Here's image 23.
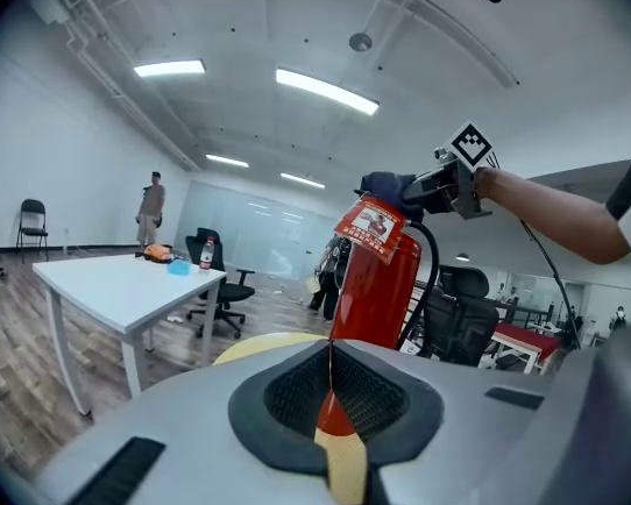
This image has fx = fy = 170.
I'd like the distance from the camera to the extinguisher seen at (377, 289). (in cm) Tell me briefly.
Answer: 27 centimeters.
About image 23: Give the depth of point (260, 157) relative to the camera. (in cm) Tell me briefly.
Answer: Depth: 520 centimeters.
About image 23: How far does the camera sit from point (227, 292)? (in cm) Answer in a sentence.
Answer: The depth is 169 centimeters.
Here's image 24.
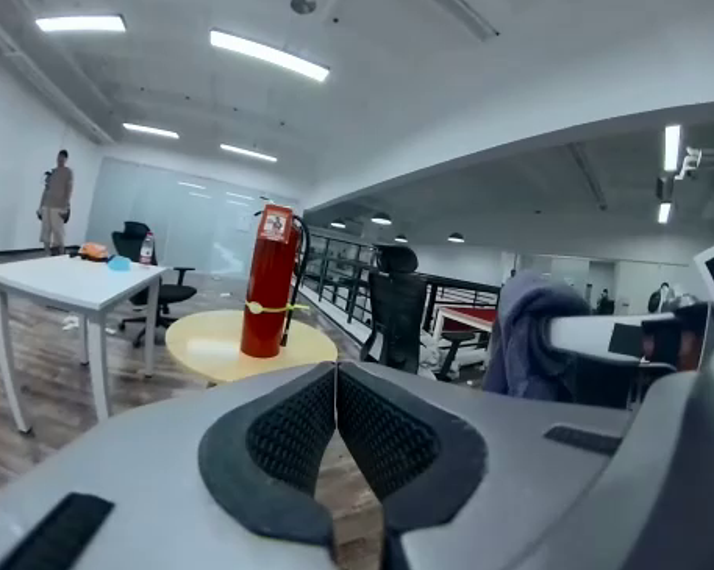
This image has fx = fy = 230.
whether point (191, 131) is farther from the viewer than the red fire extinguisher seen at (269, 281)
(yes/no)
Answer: yes
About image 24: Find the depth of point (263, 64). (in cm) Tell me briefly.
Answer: Estimated at 248 centimeters.
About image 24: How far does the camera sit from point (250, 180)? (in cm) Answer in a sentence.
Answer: It's about 529 centimeters away.
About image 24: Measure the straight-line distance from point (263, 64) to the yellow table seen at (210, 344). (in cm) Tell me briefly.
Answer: Just about 406 centimeters.
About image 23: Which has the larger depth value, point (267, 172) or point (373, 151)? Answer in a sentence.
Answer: The more distant is point (267, 172).
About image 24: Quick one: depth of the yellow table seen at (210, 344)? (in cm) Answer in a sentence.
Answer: I'd estimate 67 centimeters.
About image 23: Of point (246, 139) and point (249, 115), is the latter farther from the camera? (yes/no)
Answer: no
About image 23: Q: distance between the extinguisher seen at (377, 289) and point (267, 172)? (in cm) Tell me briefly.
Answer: About 626 centimeters apart.
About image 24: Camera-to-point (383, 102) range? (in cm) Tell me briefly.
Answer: 310 centimeters, roughly.
